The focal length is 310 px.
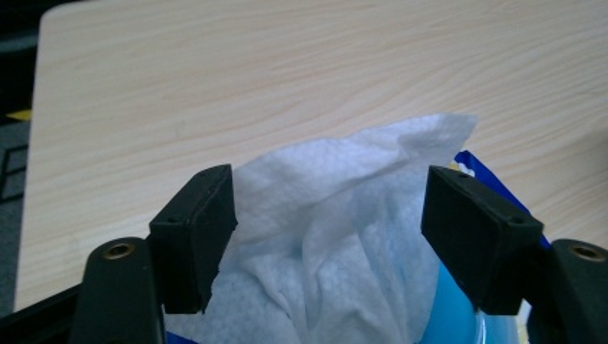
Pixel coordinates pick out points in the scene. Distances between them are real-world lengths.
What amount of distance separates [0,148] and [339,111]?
1.165m

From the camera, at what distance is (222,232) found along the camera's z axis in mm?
91

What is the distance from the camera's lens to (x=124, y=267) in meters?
0.060

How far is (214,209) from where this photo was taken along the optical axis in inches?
3.31

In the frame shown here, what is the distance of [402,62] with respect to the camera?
0.986 ft

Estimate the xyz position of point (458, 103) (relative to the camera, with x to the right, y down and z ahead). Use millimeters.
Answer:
(135, -60, 272)

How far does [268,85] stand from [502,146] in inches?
7.94

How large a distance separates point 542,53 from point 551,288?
0.348 m

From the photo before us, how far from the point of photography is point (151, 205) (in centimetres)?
21.5

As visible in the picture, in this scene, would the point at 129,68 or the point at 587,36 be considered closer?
the point at 129,68

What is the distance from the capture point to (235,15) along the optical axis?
0.337m

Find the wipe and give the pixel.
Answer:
[337,215]

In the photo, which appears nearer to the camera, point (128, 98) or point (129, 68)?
point (128, 98)

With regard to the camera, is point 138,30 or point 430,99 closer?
point 430,99

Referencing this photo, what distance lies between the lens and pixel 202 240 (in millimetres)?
76

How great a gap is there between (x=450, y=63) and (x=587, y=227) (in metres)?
0.176

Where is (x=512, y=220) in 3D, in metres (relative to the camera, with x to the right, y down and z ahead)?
(0.046, 0.010, 0.068)

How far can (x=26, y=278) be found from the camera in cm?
18.7
